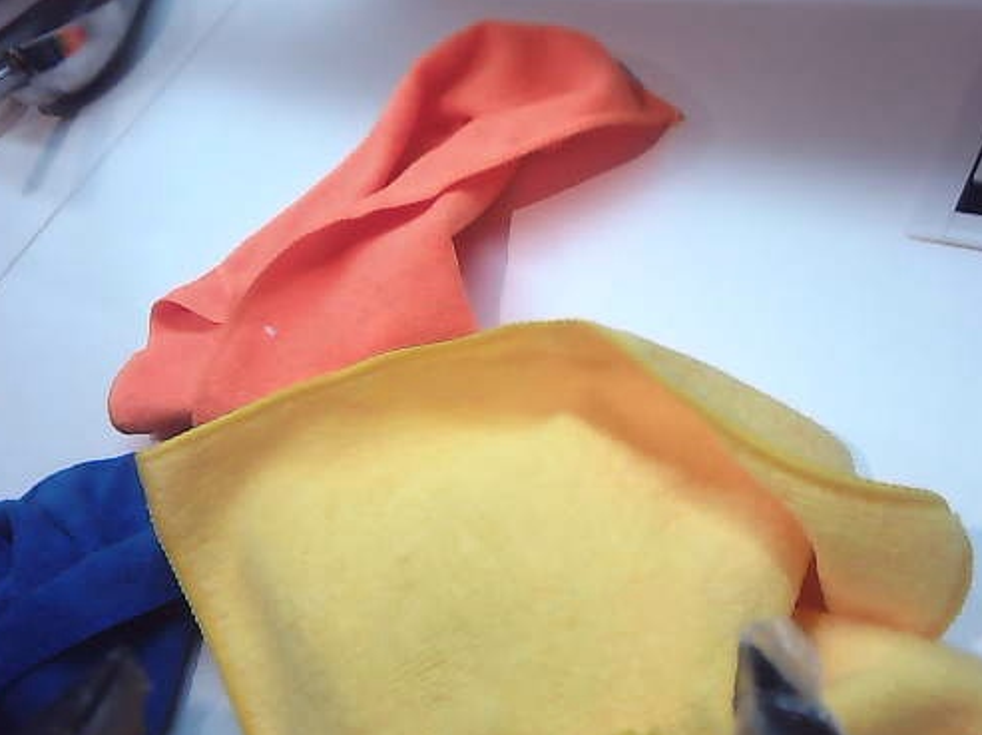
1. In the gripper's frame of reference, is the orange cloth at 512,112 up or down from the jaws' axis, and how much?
Down by 0.051m
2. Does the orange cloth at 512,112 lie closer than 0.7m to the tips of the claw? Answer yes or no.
Yes
